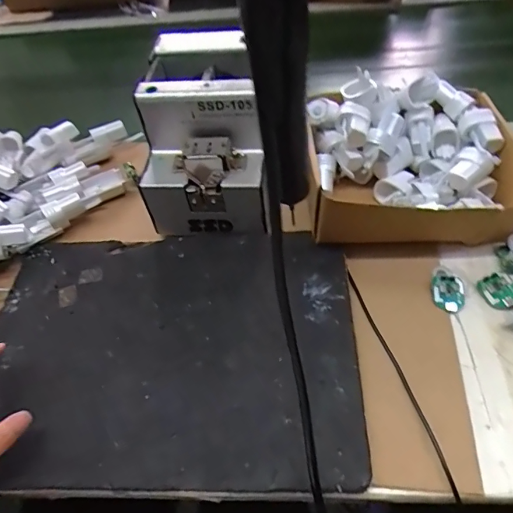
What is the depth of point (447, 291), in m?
0.414
